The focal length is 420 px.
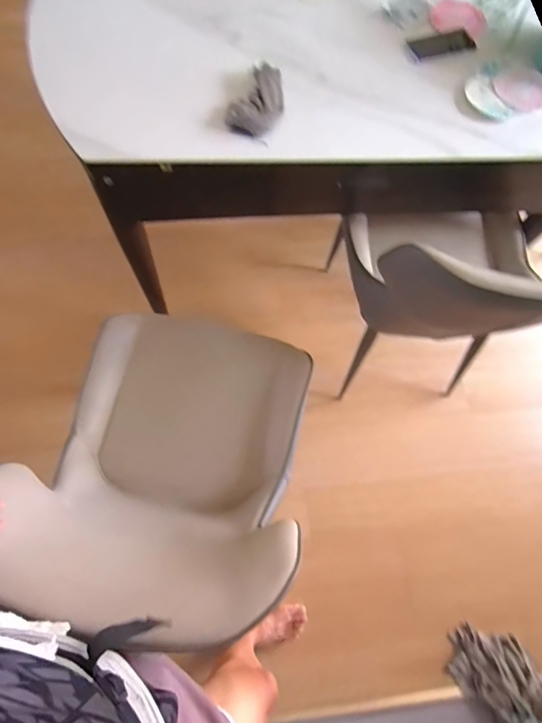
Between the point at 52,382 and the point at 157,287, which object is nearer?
the point at 157,287

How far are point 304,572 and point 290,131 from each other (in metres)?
1.12

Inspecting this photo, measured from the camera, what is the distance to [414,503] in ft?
4.14

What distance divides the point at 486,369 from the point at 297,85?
103.3 cm

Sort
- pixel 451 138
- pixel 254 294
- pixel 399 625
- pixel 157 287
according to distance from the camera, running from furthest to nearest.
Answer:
1. pixel 254 294
2. pixel 399 625
3. pixel 157 287
4. pixel 451 138

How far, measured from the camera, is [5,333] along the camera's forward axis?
138.9 cm

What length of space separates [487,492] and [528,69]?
1.09 meters

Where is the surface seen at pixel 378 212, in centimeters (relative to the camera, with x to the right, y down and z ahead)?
(24.8, -34.5, 97.2)

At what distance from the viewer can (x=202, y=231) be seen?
1492mm

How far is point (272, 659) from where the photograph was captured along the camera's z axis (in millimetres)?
1121

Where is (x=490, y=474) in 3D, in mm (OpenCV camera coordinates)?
(676, 348, 1290)

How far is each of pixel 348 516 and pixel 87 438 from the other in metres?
0.78

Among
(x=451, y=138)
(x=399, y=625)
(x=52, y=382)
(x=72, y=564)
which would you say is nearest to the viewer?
(x=72, y=564)

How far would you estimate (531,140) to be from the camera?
31.87 inches

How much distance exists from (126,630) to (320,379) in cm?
105.6

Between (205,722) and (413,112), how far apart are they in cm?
108.3

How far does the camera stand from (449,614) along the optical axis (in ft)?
3.88

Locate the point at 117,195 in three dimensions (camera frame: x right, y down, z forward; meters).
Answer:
(-0.302, -0.327, 0.827)

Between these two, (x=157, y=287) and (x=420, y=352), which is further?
(x=420, y=352)

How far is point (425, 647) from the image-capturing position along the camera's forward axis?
1159 millimetres

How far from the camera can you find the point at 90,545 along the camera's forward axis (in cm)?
62.4

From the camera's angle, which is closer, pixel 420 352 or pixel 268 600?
pixel 268 600

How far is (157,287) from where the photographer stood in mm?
1047
